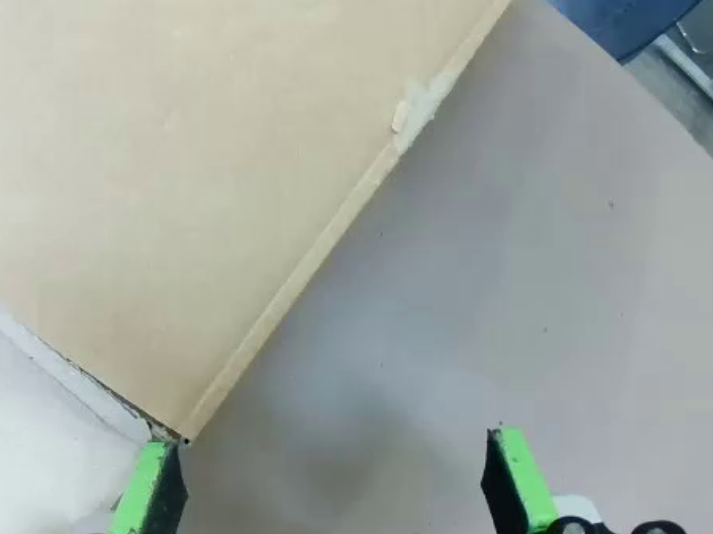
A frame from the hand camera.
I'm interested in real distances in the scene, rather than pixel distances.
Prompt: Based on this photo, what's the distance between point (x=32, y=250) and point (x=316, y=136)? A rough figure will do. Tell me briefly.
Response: Roughly 8 centimetres.

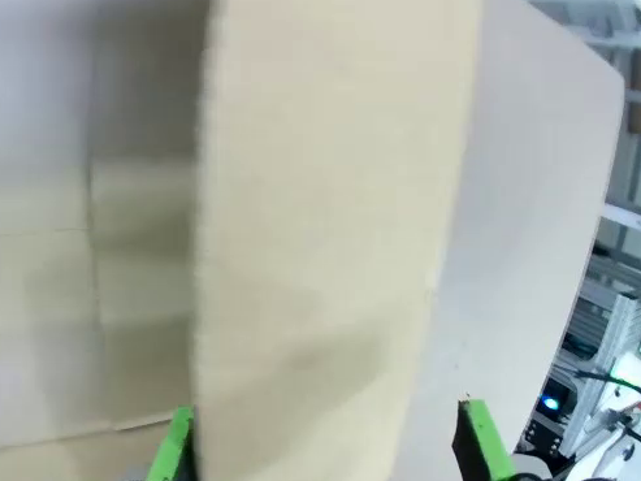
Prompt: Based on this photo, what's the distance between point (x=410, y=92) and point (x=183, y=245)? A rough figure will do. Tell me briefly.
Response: Roughly 14 centimetres.

